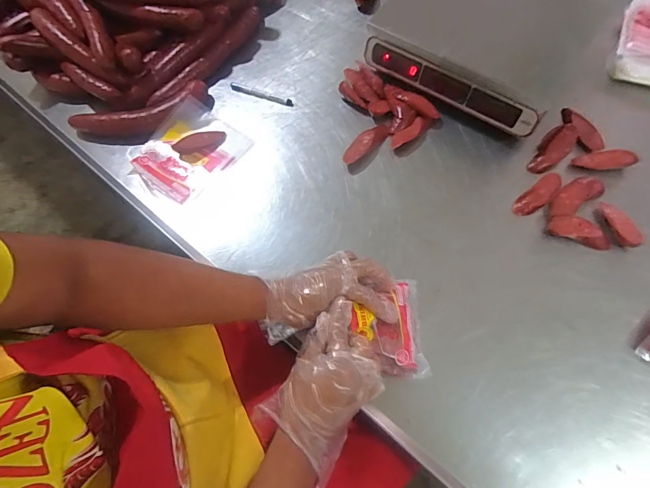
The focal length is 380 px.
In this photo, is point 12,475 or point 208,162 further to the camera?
point 208,162

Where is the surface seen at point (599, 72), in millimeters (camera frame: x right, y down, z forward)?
(543, -339, 758)

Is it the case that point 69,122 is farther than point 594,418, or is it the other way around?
point 69,122

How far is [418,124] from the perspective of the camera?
71.8 centimetres

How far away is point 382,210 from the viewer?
661mm

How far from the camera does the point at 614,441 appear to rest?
516 mm

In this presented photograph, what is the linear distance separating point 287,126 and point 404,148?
228 millimetres

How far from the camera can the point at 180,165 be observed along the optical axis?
71.0cm

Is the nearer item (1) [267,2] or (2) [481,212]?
(2) [481,212]

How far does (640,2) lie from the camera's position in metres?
0.758

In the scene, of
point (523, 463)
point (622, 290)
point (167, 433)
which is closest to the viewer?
point (167, 433)

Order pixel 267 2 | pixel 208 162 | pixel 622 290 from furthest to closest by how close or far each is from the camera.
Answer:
pixel 267 2, pixel 208 162, pixel 622 290

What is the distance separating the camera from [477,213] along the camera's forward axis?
2.190ft

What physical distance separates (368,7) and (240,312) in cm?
74.8

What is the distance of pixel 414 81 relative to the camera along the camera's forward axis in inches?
28.86

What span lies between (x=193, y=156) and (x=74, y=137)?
241 mm

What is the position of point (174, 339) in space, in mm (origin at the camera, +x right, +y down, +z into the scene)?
(-202, 127, 513)

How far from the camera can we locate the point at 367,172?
699 mm

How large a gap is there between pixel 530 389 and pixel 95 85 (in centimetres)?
89.2

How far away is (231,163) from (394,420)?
51.4 centimetres

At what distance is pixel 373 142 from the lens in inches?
28.16

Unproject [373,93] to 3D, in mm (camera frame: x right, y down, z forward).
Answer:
(96, -298, 762)

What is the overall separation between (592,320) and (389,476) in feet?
1.249
